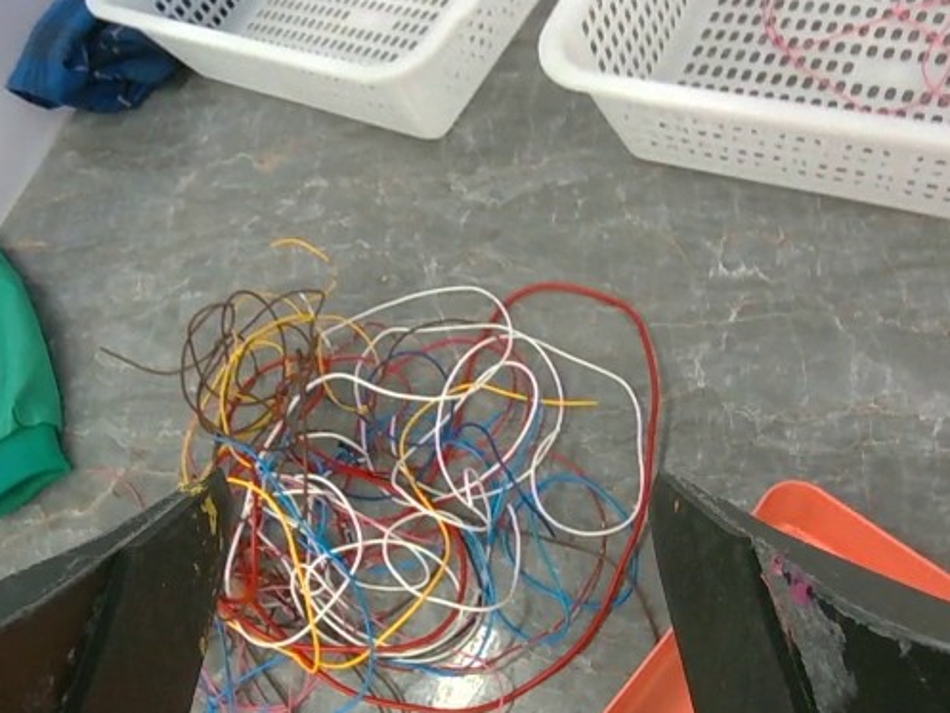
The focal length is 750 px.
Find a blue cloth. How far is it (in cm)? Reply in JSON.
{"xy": [85, 64], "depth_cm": 63.6}
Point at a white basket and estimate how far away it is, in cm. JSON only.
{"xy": [654, 27], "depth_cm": 48.2}
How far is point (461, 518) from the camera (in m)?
0.419
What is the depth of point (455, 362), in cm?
46.7
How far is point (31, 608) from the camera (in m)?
0.084
